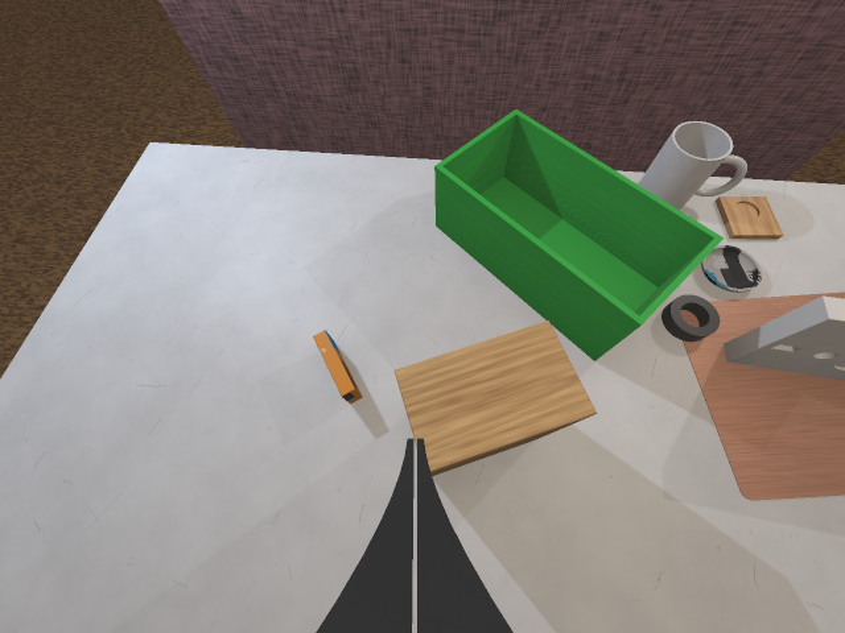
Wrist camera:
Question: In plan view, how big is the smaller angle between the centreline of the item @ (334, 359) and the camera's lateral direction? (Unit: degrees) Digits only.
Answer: 60

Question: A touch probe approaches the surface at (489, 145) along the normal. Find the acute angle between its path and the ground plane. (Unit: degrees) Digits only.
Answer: 0

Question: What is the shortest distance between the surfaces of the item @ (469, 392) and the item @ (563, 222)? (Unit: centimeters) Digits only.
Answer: 9.0

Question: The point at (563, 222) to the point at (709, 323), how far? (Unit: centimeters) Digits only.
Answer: 21.3

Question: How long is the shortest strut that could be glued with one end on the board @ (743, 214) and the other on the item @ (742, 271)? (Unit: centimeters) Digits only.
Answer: 2.3

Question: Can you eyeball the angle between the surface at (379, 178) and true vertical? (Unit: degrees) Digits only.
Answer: 90

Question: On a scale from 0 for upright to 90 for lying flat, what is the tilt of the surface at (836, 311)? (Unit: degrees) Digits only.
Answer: 89

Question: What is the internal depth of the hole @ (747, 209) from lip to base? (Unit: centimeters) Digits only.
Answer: 0.3

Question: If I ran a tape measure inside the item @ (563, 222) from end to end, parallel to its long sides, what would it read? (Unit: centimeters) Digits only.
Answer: 26.3

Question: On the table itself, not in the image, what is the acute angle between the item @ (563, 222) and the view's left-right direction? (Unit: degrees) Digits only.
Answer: 48

